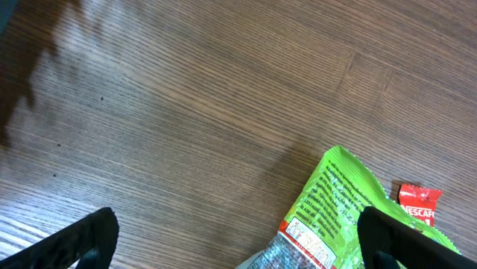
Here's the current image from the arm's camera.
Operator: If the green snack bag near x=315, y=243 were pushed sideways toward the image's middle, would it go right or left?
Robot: Left
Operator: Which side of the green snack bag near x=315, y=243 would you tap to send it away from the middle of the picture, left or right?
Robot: Left
